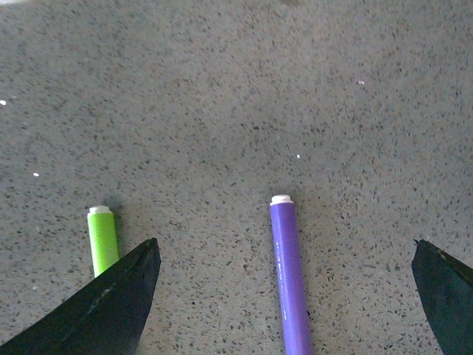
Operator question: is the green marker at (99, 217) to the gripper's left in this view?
Yes

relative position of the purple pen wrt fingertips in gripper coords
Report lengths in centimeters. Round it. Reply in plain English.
1 cm to the right, 8 cm down and 6 cm forward, relative to the hand.

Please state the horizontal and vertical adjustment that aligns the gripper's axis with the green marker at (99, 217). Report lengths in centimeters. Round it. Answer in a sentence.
It's 11 cm to the left and 5 cm down in the gripper's frame.

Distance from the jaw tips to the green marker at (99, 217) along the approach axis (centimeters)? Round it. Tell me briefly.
That'd be 9 cm.

